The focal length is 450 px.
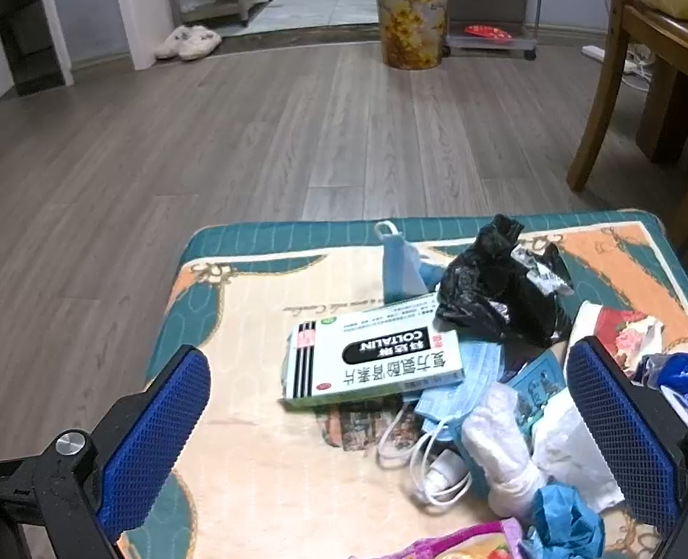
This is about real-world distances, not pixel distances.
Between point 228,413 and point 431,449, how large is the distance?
15.4cm

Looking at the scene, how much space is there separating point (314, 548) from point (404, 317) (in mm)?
182

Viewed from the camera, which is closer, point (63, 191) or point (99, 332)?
point (99, 332)

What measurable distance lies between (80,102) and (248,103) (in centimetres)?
82.9

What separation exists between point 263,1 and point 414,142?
72.31 inches

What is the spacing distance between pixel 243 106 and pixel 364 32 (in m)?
0.72

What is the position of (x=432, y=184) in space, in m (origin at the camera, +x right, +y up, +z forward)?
(0.178, 0.193, 0.877)

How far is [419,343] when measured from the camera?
1.029 feet

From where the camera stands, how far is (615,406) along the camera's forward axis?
79 mm

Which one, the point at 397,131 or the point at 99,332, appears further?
the point at 397,131

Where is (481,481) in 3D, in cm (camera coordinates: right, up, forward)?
(8.4, -13.3, 25.9)

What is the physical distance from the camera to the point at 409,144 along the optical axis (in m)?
0.98

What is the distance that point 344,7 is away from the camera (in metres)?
1.90

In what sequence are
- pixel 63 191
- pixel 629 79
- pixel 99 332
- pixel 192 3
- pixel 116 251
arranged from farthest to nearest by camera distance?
pixel 192 3
pixel 629 79
pixel 63 191
pixel 116 251
pixel 99 332

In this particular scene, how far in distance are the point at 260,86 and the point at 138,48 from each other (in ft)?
2.37

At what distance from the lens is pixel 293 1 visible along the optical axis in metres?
2.10

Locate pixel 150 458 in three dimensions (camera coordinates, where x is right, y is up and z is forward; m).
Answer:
(-0.042, -0.039, 0.084)

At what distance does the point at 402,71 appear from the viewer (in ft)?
4.19

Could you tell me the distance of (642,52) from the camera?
1196mm

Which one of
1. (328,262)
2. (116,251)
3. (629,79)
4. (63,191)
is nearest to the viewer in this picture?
(328,262)

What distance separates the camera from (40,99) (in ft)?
5.21

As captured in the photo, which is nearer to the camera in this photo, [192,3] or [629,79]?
[629,79]

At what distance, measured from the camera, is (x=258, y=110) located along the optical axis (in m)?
1.18
